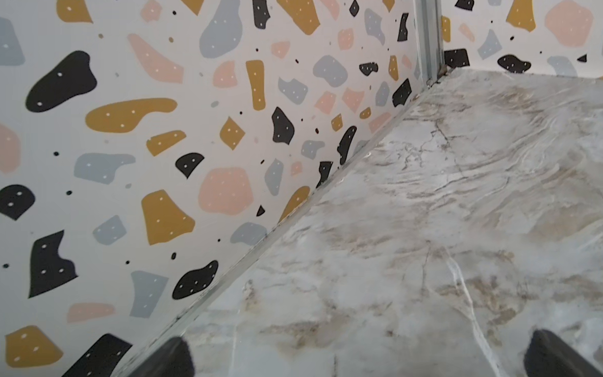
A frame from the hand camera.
Q: What depth would a depth sensor at the camera report for the point at <352, 357>? A rough figure will do.
A: 236 millimeters.
Q: closer one? the point at <457, 193> / the point at <242, 146>
A: It's the point at <457, 193>.
Q: What's the camera depth reading for the point at <83, 94>? A rough figure will do.
A: 287 millimeters from the camera.
Q: How distant is the point at <242, 146> from the point at <235, 72>? A rough figure will do.
A: My estimate is 73 millimeters.
Q: Checking: how far is the point at <101, 228> from the point at <83, 94>? A rough figure will do.
A: Roughly 103 millimeters.
Q: distance from camera to the point at <235, 72>? A rough figure will do.
A: About 359 millimeters.
Q: Camera-to-point at <251, 278> range? A rough figure will do.
A: I'd say 322 millimeters.
